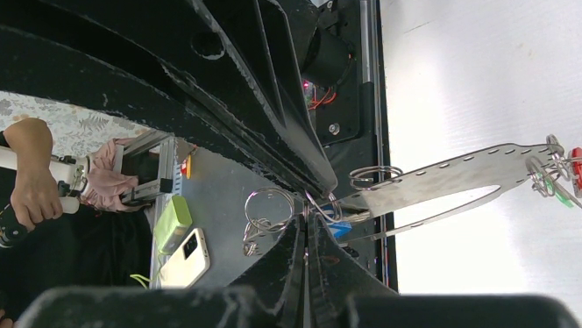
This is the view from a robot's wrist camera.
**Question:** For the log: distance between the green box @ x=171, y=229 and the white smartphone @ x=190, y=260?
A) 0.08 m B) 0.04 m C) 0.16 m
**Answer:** A

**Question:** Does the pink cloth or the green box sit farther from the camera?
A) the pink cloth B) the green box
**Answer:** A

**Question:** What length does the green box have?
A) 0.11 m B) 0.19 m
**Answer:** A

